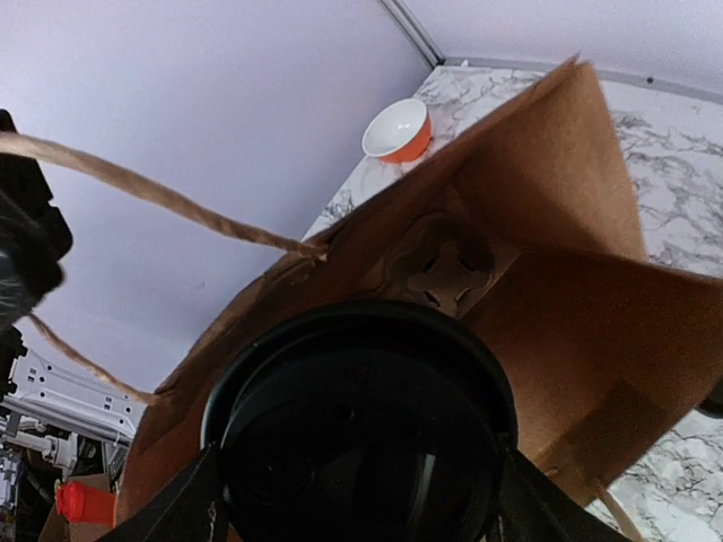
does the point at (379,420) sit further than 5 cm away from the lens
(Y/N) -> Y.
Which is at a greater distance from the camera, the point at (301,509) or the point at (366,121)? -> point at (366,121)
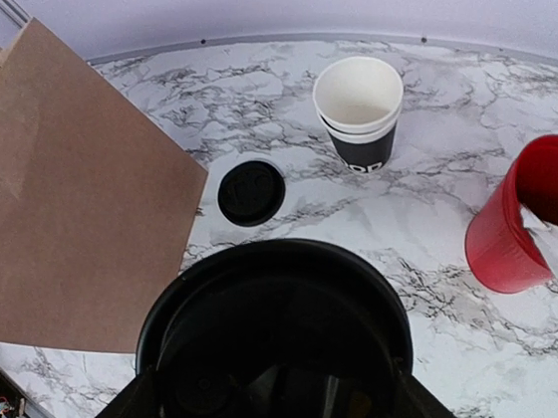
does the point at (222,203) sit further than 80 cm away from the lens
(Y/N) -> N.
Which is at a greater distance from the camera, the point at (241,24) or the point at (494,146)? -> point at (241,24)
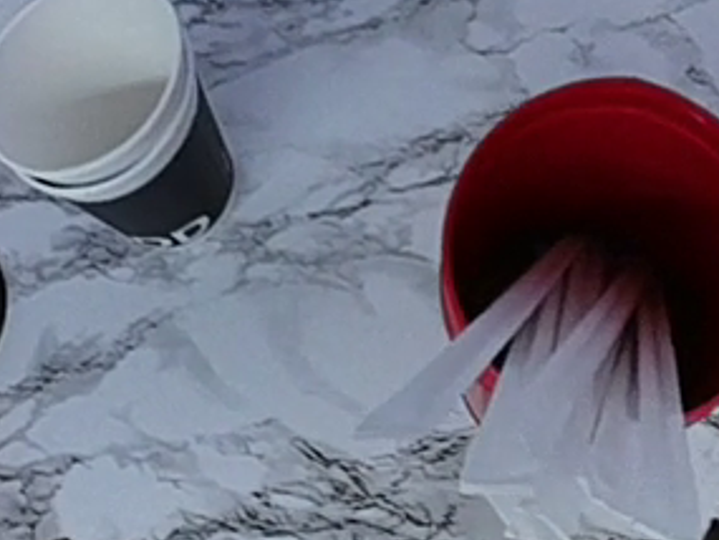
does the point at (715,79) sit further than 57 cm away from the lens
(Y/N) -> N.
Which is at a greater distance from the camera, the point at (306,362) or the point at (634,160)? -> point at (306,362)
